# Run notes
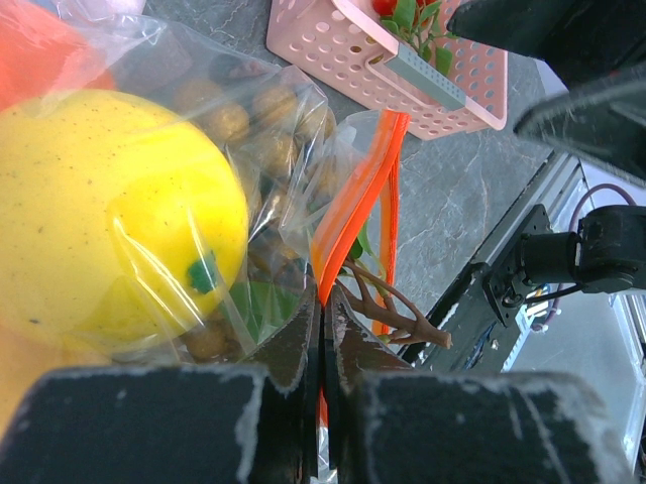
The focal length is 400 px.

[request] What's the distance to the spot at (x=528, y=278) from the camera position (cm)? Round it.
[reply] Approximately 48 cm.
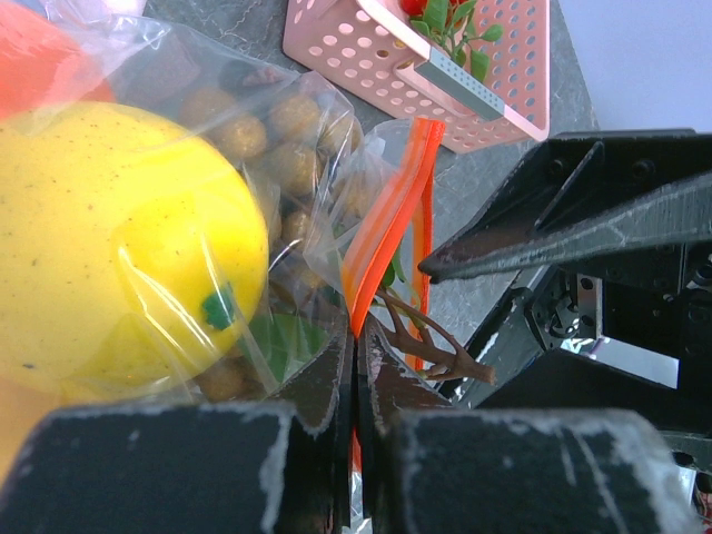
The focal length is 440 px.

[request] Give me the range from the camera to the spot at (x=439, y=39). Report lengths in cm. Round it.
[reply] Approximately 36 cm.
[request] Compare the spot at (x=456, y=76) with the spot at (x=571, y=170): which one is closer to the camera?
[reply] The spot at (x=571, y=170).
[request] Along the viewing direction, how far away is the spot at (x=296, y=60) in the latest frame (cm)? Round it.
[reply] Approximately 29 cm.
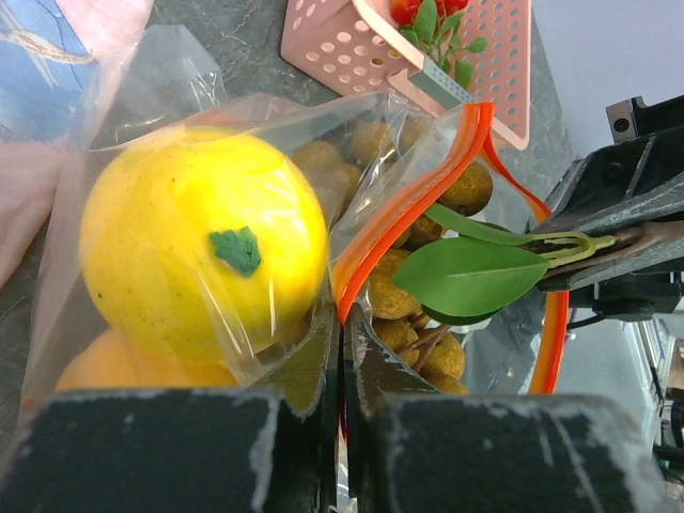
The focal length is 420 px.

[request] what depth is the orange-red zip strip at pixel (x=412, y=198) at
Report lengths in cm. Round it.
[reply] Approximately 13 cm.
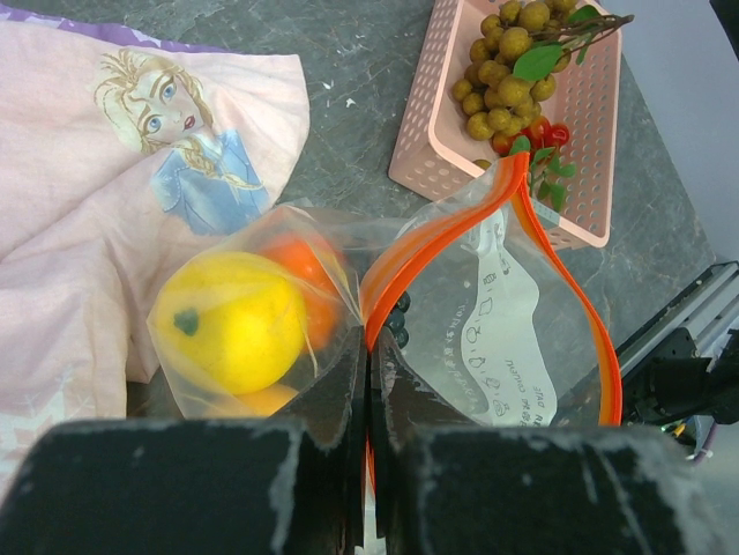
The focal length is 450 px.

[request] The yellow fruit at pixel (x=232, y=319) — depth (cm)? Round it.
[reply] Approximately 25 cm.
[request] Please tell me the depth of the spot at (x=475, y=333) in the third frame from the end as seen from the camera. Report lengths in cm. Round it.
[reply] Approximately 40 cm.
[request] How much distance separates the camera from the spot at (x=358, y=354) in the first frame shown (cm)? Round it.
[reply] Approximately 8 cm.
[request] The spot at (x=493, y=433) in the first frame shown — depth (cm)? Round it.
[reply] Approximately 3 cm.
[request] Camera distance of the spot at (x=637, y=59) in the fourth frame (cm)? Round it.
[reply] Approximately 67 cm.
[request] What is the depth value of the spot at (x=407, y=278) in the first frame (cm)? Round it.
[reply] Approximately 37 cm.
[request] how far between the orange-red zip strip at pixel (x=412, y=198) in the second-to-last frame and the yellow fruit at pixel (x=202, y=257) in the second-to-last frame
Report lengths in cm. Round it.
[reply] Approximately 7 cm.
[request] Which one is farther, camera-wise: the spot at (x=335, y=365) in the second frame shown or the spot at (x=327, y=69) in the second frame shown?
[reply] The spot at (x=327, y=69) in the second frame shown.
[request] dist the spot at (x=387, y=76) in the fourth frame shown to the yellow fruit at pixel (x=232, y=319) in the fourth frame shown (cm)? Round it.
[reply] Approximately 31 cm.
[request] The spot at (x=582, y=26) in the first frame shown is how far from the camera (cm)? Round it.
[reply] Approximately 22 cm.
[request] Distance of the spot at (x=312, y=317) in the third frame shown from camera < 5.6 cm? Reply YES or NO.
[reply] NO.
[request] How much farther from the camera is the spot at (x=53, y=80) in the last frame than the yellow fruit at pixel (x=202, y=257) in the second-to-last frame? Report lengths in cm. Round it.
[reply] 15 cm.
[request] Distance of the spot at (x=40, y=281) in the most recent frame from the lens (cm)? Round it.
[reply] Approximately 22 cm.
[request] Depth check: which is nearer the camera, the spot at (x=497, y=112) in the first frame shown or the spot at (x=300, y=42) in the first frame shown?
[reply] The spot at (x=300, y=42) in the first frame shown.
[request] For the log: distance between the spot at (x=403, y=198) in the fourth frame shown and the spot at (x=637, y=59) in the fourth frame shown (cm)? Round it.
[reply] Approximately 52 cm.
